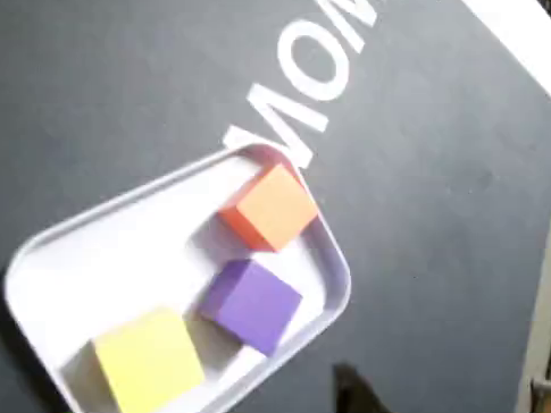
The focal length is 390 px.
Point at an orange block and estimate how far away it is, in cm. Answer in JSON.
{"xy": [273, 207], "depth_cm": 14.0}
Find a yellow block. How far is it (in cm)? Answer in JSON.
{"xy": [149, 360], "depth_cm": 12.1}
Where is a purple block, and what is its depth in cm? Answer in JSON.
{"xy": [252, 303], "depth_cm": 13.3}
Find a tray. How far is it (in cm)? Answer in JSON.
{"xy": [147, 251], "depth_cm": 13.6}
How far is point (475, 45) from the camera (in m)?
0.230
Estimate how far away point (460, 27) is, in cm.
22.4
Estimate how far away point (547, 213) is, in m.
0.259
